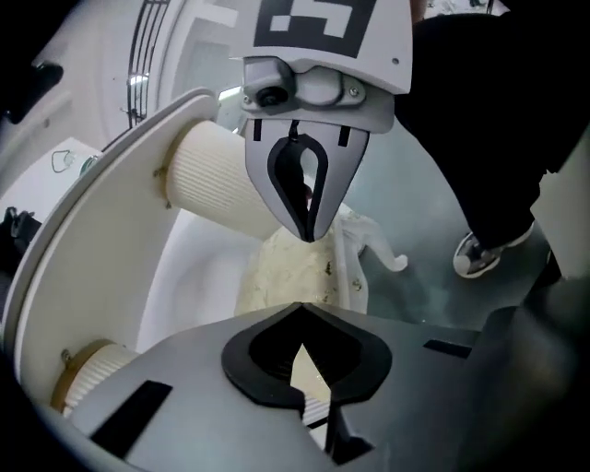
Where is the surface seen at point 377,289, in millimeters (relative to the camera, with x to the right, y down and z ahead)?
(286, 204, 466)

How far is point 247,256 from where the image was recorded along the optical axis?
0.727 m

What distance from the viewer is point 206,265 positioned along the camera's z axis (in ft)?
1.916

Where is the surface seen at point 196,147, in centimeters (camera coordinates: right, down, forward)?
(-25.4, -21.4, 26.1)

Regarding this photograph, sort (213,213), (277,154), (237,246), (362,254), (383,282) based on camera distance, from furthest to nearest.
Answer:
1. (237,246)
2. (362,254)
3. (383,282)
4. (213,213)
5. (277,154)

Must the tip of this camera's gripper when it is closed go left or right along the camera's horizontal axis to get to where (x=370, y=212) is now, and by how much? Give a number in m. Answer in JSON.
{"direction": "right", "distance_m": 0.318}

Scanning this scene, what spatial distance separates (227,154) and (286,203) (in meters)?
0.320

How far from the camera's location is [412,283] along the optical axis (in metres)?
0.371

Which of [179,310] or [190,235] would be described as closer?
[179,310]

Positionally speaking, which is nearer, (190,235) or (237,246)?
(190,235)

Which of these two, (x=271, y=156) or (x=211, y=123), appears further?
(x=211, y=123)

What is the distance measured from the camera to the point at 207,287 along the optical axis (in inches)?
21.80

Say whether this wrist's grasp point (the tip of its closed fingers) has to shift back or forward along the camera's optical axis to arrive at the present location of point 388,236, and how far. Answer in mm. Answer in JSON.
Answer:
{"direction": "forward", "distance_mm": 398}

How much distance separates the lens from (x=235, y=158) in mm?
316

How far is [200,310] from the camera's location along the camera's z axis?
497mm

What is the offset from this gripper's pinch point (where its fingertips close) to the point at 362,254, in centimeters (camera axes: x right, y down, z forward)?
(26.0, 3.0, 46.4)

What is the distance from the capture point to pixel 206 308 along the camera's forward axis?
0.517m

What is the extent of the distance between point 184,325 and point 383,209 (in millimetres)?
1000

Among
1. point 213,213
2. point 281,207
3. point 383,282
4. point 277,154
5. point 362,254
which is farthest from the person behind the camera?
point 362,254

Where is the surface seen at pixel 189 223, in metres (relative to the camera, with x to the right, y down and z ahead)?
(-0.558, -0.061, 0.591)

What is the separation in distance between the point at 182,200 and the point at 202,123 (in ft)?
0.724

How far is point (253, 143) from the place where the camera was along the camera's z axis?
0.283 feet

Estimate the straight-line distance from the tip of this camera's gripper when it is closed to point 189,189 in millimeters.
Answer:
386

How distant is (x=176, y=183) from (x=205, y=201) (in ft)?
0.290

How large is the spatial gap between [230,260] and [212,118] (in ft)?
2.009

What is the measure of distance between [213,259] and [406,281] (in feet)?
2.662

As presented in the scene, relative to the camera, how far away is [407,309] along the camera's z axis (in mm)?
351
